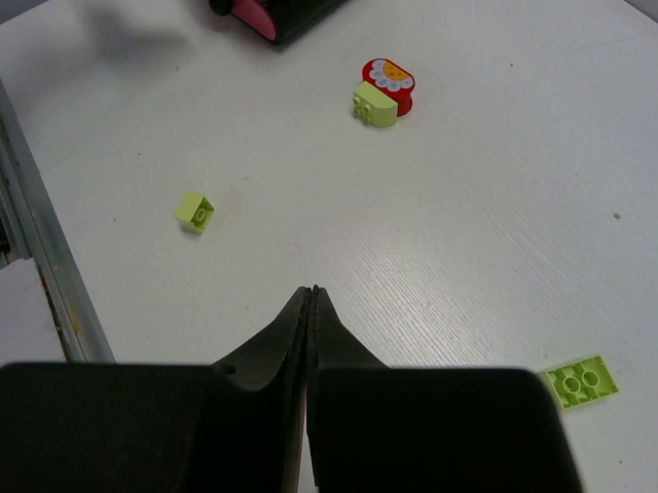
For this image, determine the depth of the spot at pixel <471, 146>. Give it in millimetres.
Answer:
Close to 429 mm.
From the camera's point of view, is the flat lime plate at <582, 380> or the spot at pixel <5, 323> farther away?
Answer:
The spot at pixel <5, 323> is further.
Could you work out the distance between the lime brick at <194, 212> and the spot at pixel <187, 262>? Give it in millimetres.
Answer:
About 54 mm, straight-line.
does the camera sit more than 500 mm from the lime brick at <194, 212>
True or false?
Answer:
false
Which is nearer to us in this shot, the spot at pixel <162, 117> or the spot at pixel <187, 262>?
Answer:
The spot at pixel <187, 262>, by the look of it.
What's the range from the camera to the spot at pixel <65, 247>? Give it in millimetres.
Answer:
The spot at pixel <65, 247> sits about 438 mm away.
